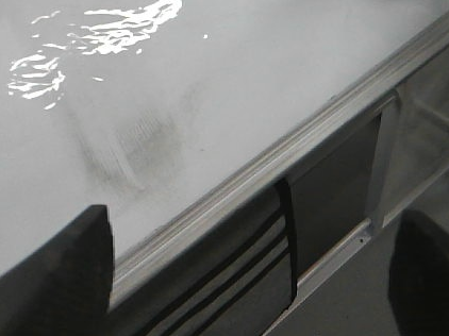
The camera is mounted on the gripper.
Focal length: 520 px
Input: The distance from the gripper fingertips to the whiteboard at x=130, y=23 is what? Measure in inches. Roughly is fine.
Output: ~7 inches.
